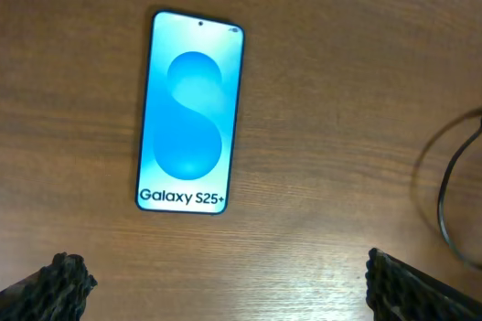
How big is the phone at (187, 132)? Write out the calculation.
Real size ≈ 16.0 cm
Opposite edges: (180, 211), (199, 17)
Size in the image = √((199 − 180)² + (211 − 17)²) = 195 px
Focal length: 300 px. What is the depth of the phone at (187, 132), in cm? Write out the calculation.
Distance from the camera = focal length × real size ÷ size in the image = 300 × 16.0 ÷ 195 = 24.6 cm
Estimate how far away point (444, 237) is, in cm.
33.0
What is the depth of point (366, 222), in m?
0.30
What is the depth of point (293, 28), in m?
0.27
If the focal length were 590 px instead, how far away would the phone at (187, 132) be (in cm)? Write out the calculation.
Distance from the camera = focal length × real size ÷ size in the image = 590 × 16.0 ÷ 195 = 48.4 cm
